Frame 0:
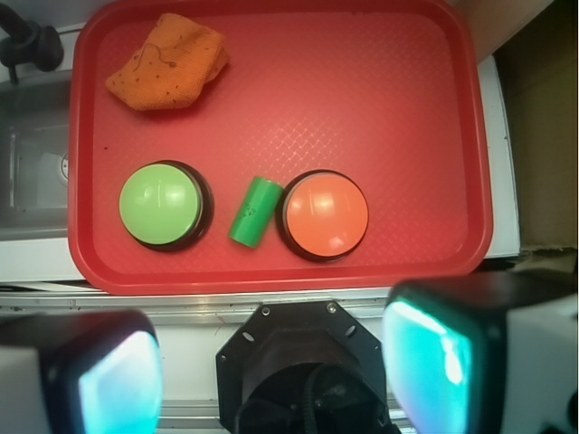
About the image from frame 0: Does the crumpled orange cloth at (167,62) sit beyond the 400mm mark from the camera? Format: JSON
{"estimate": false}
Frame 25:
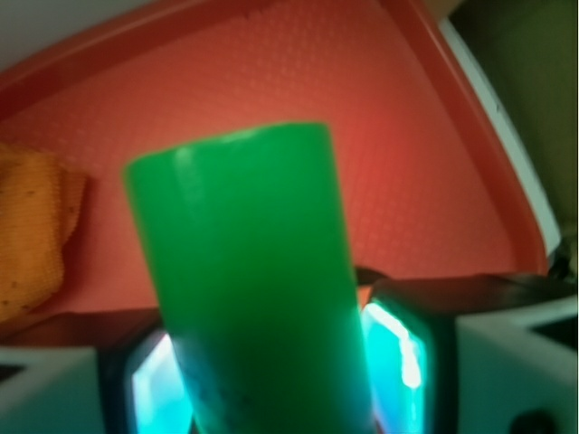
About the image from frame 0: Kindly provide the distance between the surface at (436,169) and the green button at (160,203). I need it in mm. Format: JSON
{"estimate_mm": 267}
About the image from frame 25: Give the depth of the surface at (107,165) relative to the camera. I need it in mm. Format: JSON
{"estimate_mm": 168}
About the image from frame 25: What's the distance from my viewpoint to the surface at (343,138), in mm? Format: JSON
{"estimate_mm": 197}
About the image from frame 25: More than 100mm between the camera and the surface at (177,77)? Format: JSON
{"estimate": true}
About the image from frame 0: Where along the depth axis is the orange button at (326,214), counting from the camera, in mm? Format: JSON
{"estimate_mm": 256}
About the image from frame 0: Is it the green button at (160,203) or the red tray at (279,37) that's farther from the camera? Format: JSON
{"estimate": "red tray"}
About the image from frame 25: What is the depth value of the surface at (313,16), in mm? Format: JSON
{"estimate_mm": 200}
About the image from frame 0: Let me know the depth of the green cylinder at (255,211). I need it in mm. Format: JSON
{"estimate_mm": 261}
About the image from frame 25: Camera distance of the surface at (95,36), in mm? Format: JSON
{"estimate_mm": 170}
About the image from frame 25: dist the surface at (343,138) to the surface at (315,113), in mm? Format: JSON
{"estimate_mm": 25}
